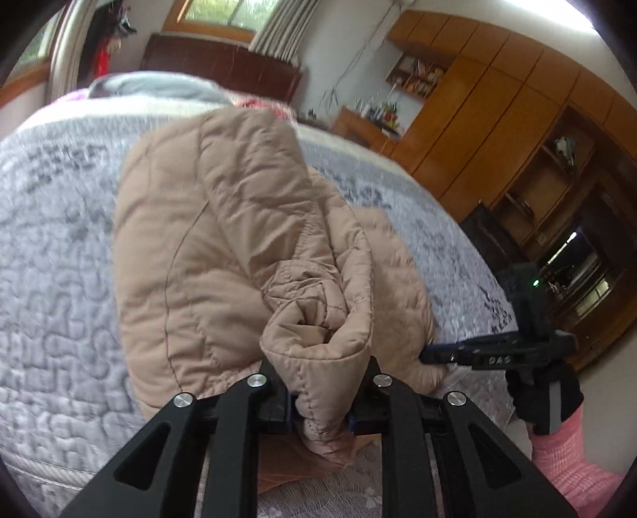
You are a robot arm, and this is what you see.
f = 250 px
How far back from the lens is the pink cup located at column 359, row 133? not in the image
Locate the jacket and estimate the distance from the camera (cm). column 239, row 223, 12.6cm
